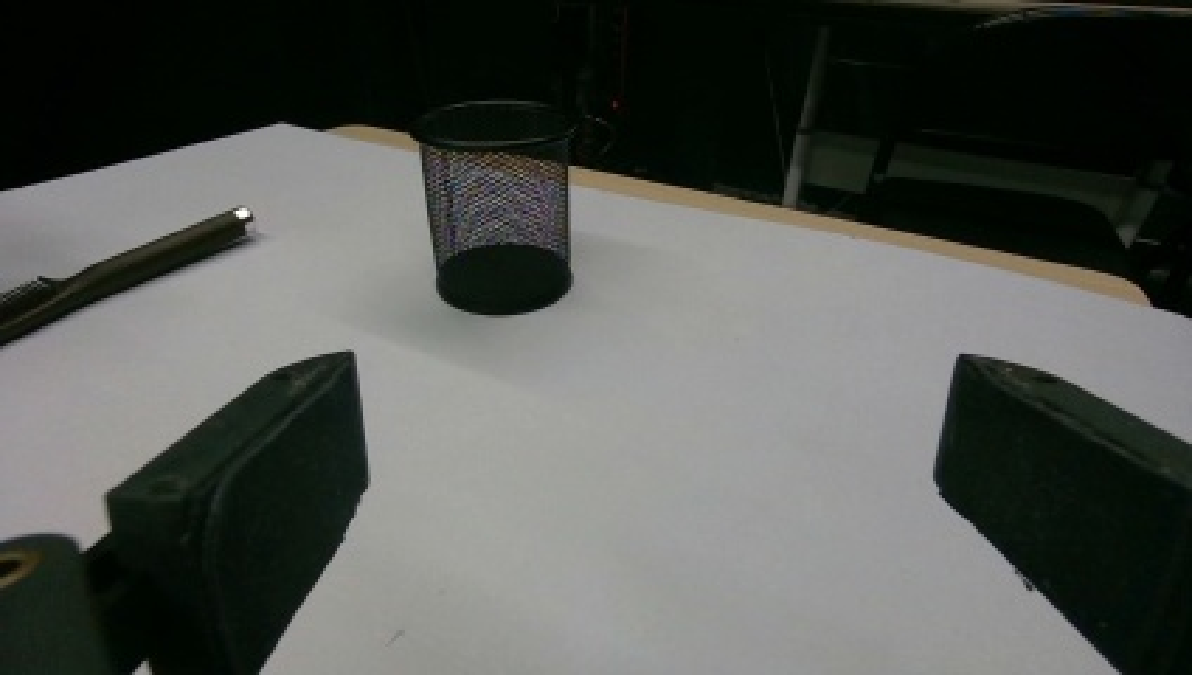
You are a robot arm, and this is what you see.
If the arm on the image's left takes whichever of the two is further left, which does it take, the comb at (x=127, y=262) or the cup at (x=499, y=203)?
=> the comb
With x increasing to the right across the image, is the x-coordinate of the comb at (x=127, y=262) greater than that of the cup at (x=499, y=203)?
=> no
